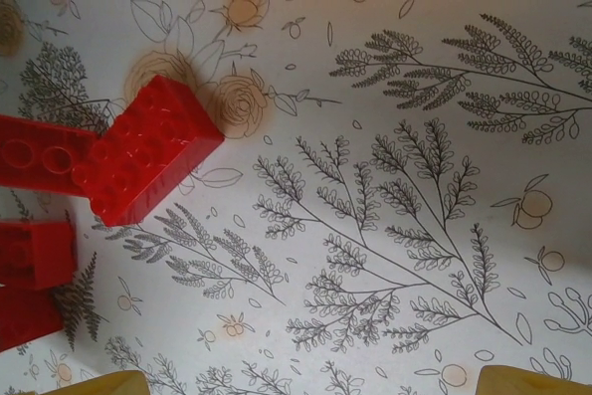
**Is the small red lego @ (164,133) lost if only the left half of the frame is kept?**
No

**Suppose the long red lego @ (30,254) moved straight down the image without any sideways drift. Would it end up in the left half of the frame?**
Yes

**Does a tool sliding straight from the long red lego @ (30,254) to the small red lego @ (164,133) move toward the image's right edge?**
Yes

